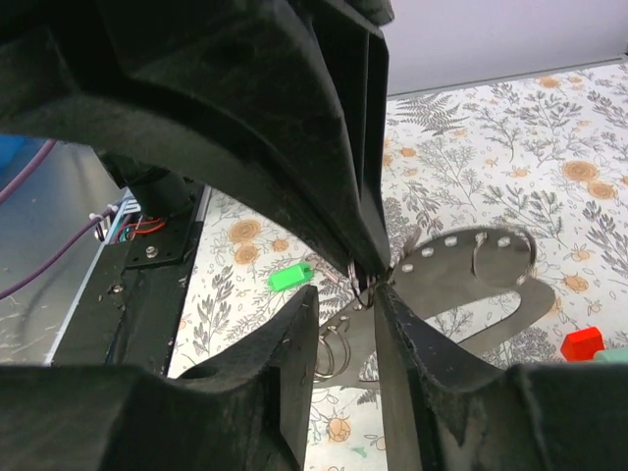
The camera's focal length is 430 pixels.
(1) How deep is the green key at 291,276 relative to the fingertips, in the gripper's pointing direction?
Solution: about 17.3 cm
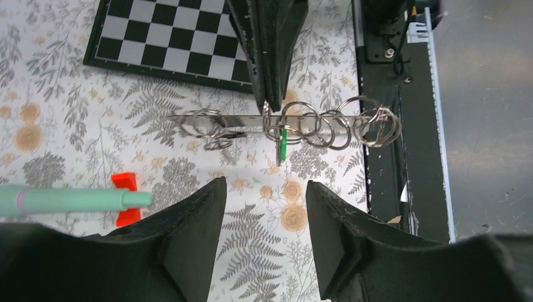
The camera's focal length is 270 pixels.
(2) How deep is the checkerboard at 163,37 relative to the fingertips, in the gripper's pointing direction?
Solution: about 32.9 cm
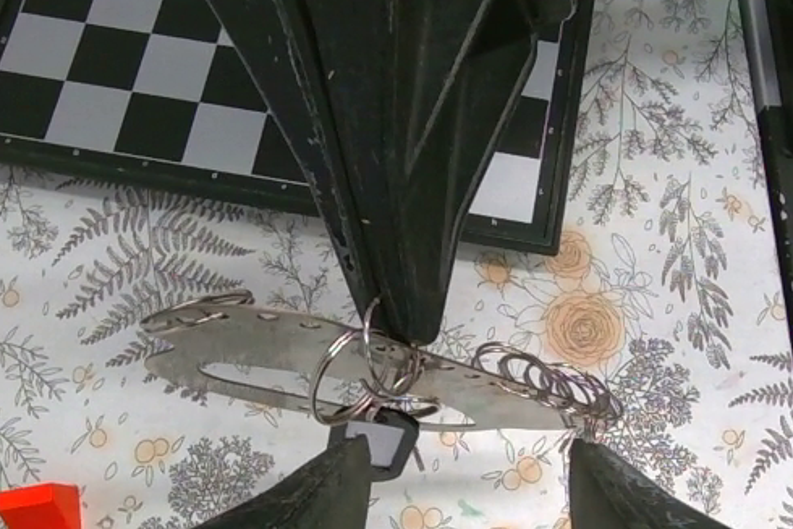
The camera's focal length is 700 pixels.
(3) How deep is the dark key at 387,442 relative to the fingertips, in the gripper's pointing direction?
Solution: about 0.8 cm
